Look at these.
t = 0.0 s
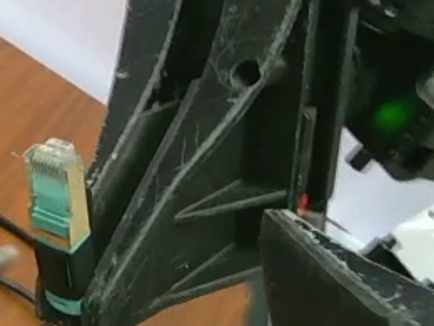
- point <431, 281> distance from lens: 21.3in.
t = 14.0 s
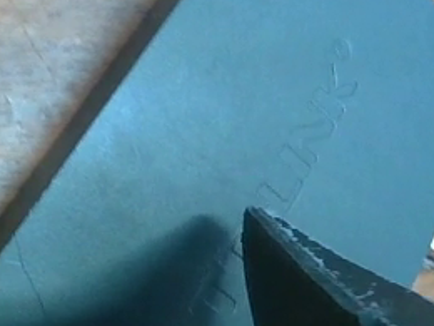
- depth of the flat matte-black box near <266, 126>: 6.7in.
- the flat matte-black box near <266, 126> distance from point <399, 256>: 2.1in.
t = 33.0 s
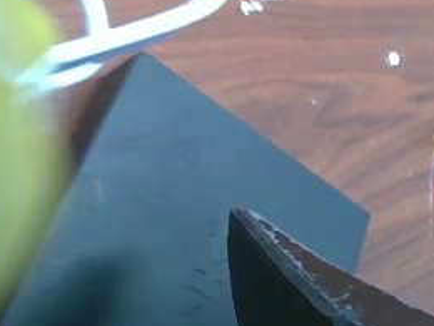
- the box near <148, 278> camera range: 7.2in.
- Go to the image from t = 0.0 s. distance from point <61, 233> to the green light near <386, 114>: 8.0in.
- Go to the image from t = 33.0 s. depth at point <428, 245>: 11.2in.
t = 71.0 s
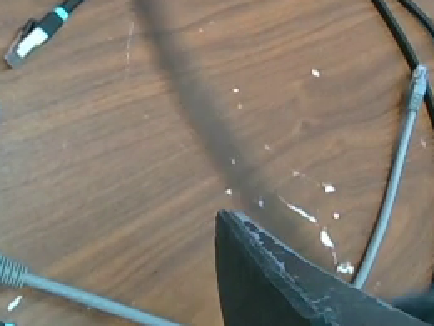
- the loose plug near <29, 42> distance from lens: 12.8in.
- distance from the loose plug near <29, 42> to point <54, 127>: 1.8in.
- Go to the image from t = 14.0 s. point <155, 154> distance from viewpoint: 6.1in.
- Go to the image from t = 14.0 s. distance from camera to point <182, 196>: 6.1in.
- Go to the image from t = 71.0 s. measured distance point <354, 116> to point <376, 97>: 1.3in.
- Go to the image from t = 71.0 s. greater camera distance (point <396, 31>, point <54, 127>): Point <396, 31>.
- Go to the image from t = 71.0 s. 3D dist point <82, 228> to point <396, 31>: 13.2in.
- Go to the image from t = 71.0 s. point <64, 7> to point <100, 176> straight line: 3.7in.
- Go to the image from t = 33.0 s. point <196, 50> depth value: 9.3in.
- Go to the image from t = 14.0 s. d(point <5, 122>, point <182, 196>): 1.9in.
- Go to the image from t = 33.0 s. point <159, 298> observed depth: 7.2in.
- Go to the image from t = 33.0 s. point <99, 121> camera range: 7.3in.
